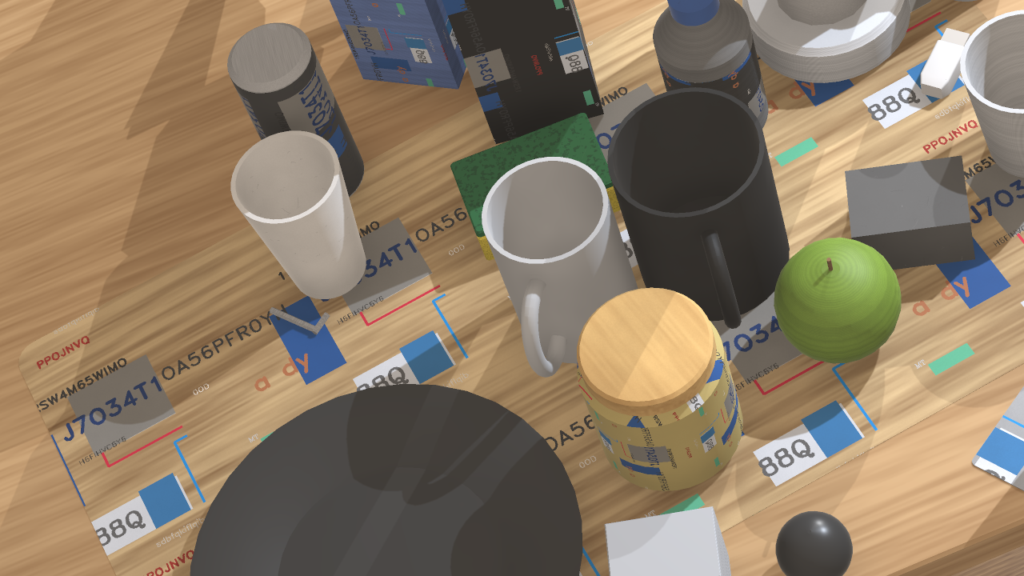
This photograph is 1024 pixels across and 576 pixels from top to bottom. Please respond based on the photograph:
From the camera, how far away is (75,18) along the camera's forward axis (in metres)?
1.861

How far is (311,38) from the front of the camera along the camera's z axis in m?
1.805

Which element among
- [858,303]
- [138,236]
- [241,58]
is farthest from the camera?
[138,236]

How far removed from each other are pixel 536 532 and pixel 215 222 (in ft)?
1.095

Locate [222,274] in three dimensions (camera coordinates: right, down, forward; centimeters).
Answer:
(-18.5, -0.9, 171.4)

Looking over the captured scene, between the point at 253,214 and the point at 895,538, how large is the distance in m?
0.437

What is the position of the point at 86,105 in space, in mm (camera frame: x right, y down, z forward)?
(-288, -124, 1816)

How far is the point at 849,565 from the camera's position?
4.890ft

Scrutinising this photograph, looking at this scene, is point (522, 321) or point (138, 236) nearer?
point (522, 321)

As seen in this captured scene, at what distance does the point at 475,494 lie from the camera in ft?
5.186

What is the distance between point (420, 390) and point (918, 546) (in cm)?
31.4

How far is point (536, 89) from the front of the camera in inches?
66.31

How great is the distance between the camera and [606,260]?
1555 millimetres

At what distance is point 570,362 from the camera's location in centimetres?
161.9

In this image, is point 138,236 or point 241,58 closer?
point 241,58

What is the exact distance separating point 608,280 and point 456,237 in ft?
0.509

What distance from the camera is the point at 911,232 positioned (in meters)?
1.575

